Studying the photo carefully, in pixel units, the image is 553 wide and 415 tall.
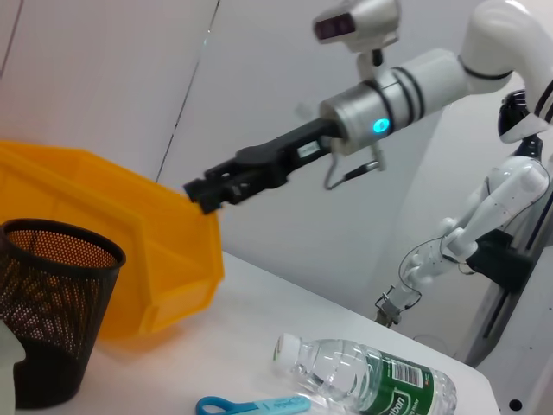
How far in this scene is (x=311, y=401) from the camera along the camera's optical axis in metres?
0.495

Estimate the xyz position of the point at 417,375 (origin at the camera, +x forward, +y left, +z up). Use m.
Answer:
(0.499, -0.138, -0.156)

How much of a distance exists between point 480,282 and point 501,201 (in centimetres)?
62.1

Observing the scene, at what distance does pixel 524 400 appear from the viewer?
6.387ft

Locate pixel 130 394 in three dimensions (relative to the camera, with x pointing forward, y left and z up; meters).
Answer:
(0.404, 0.107, -0.141)

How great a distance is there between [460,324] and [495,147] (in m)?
0.797

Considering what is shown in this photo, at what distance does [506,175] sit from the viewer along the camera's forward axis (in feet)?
6.182

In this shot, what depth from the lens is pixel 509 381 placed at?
1947mm

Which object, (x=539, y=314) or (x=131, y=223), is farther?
(x=539, y=314)

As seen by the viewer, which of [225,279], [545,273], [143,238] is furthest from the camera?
[545,273]

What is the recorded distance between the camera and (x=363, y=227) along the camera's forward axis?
34.12 inches

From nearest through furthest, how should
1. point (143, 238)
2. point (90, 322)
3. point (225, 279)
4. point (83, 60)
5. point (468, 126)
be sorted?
point (90, 322), point (143, 238), point (83, 60), point (225, 279), point (468, 126)

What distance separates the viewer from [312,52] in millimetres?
850

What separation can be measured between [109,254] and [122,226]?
1.66 inches

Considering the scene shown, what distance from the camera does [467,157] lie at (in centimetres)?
234.4

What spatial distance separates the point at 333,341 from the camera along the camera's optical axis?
522 mm

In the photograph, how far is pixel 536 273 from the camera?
1.875m

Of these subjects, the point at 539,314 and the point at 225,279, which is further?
the point at 539,314

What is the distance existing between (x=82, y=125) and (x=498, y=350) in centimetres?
176.3

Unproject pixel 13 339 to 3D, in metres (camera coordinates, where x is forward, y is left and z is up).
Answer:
(0.317, 0.154, -0.077)

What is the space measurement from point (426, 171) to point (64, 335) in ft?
7.279

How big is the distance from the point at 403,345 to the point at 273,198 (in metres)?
0.312

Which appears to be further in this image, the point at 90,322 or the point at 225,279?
the point at 225,279
